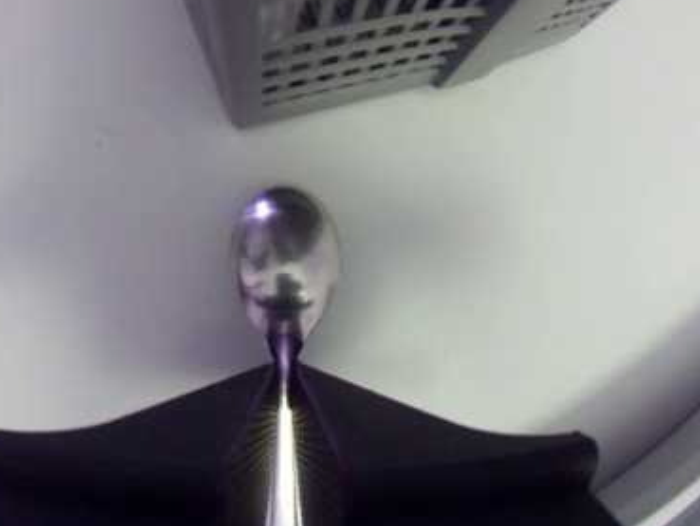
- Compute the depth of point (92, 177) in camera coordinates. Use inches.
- around 4.3in
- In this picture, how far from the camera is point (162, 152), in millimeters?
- around 114mm
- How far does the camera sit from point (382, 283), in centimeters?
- around 12.3cm
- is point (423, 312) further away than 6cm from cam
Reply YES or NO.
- YES
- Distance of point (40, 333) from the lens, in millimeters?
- around 104mm
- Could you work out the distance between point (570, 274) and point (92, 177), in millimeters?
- around 157mm
